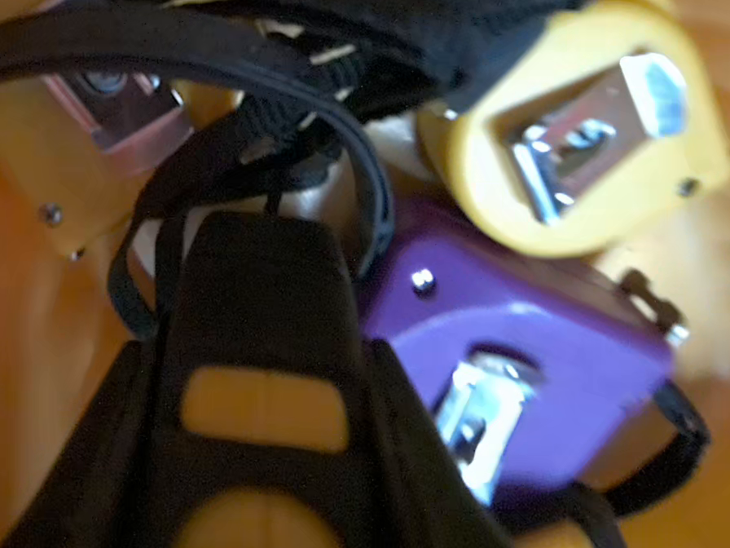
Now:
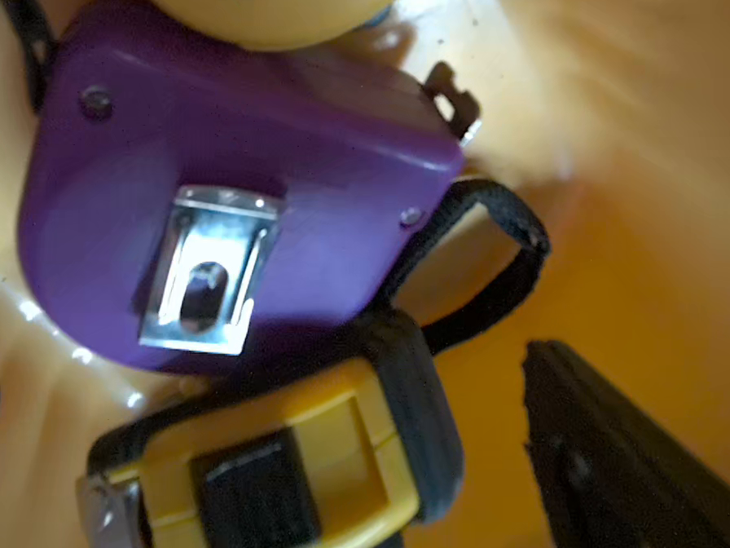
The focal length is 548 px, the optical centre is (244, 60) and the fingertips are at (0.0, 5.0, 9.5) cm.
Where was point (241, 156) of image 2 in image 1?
[518, 337]
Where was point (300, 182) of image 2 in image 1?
[555, 362]
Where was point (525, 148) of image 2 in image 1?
[691, 346]
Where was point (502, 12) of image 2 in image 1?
[687, 236]
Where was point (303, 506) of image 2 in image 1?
out of view
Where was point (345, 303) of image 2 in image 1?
[567, 465]
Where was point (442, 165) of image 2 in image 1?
[663, 361]
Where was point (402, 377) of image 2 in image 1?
[611, 547]
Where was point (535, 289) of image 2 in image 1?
[695, 474]
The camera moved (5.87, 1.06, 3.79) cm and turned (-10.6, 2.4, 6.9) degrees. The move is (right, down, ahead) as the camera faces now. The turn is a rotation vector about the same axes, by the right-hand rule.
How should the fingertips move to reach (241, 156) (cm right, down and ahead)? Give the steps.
In image 1: (518, 337)
Lens distortion: small
Without the rotation = (518, 337) rotated by (10.6, -2.4, -6.9) degrees = (496, 186)
Disparity in x = 496 − 241 = 255 px
Pixels from centre = 496 − 244 = 252 px
Depth = (focal length × move right − pixels from centre × move ahead) / disparity = (548 × 5.87 − 252 × 3.79) / 255 = (3216.76 − 955.08) / 255 = 2261.68 / 255 = 8.9 cm
Right of the camera ≈ 0.0 cm
Down from the camera ≈ 1.4 cm
From the fingertips = (right, down, depth) − fingertips = (0.0, 1.4, 8.9) − (0.0, 5.0, 9.5) = (0.0, -3.6, -0.6) cm
Is that point where the fingertips would close? no
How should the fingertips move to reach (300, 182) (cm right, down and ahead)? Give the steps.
In image 1: (555, 362)
Lens distortion: small
Without the rotation = (555, 362) rotated by (10.6, -2.4, -6.9) degrees = (529, 203)
Disparity in x = 529 − 300 = 229 px
Pixels from centre = 529 − 244 = 285 px
Depth = (focal length × move right − pixels from centre × move ahead) / disparity = (548 × 5.87 − 285 × 3.79) / 229 = (3216.76 − 1080.15) / 229 = 2136.61 / 229 = 9.3 cm
Right of the camera ≈ 1.0 cm
Down from the camera ≈ 1.9 cm
From the fingertips = (right, down, depth) − fingertips = (1.0, 1.9, 9.3) − (0.0, 5.0, 9.5) = (1.0, -3.1, -0.2) cm
Is that point where the fingertips would close? no
